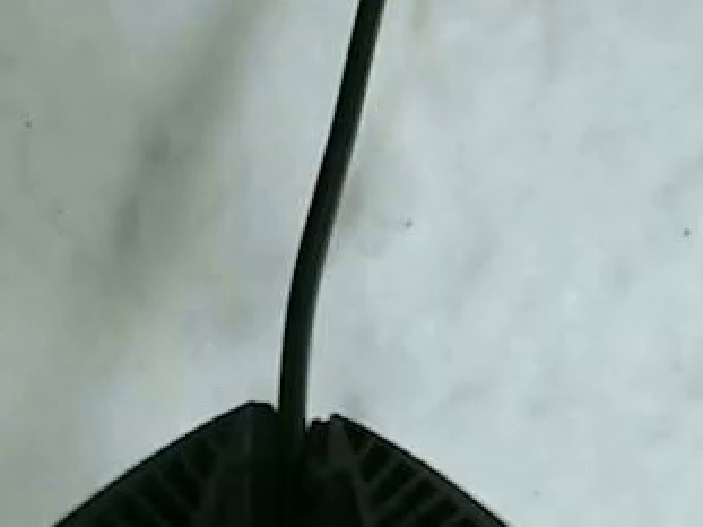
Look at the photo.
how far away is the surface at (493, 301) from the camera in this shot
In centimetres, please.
about 16.7 cm
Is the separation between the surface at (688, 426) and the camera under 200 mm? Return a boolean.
true
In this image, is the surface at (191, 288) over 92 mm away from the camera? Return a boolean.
true
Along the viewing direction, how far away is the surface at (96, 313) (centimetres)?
about 16.4 cm
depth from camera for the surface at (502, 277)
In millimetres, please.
about 167 mm
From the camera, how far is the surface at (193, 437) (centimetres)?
about 12.4 cm
